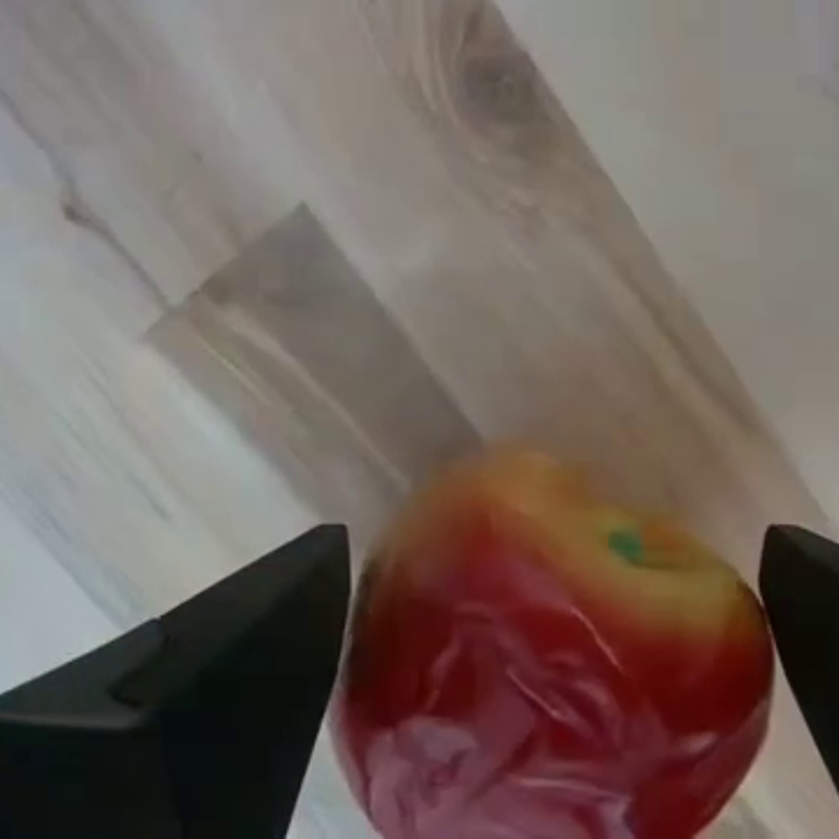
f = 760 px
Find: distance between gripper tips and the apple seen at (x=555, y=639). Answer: 1.0 in.
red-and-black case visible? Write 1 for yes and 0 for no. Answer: 0
